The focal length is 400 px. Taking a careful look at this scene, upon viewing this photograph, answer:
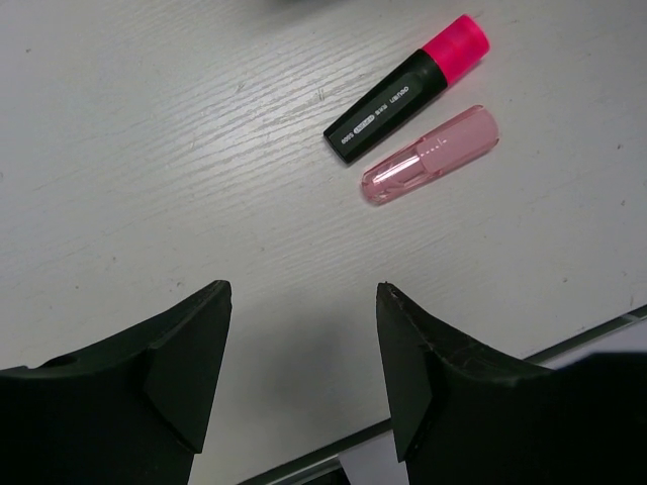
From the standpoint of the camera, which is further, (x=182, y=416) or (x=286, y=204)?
(x=286, y=204)

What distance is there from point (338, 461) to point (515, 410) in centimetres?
23.8

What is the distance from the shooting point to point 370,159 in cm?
23.9

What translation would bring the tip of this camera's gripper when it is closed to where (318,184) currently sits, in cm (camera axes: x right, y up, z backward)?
(0.7, 5.4, -9.1)

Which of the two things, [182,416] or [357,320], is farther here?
[357,320]

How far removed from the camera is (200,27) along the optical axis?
230 millimetres

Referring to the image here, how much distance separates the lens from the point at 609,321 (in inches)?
10.00

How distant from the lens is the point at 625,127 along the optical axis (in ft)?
0.797

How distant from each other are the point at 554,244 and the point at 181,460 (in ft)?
0.798

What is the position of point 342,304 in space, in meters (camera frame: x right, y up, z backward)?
(0.016, -0.036, -0.247)

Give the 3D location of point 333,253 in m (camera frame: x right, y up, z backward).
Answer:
(0.011, -0.004, -0.244)

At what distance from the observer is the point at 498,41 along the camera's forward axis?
0.775ft

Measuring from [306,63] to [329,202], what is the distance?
0.083 meters

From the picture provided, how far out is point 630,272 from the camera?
9.89 inches

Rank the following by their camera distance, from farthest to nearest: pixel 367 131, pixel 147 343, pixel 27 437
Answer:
pixel 367 131, pixel 147 343, pixel 27 437

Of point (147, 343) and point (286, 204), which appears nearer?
point (147, 343)

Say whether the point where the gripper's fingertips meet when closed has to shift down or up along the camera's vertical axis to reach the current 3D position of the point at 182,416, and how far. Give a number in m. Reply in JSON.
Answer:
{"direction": "down", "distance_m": 0.026}

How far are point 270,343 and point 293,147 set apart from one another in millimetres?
121

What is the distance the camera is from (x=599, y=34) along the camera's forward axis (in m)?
0.238

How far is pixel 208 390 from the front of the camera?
0.403 feet

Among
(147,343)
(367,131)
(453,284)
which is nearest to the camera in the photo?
(147,343)

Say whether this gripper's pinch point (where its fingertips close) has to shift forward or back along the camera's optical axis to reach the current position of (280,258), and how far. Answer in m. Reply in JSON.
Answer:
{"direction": "forward", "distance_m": 0.094}

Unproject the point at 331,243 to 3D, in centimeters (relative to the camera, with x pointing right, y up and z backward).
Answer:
(0.9, 0.2, -24.3)

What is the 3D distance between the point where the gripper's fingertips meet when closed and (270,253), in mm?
97

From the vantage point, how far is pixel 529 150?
24.2 cm

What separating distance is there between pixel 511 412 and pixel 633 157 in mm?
273

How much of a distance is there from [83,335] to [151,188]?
0.101m
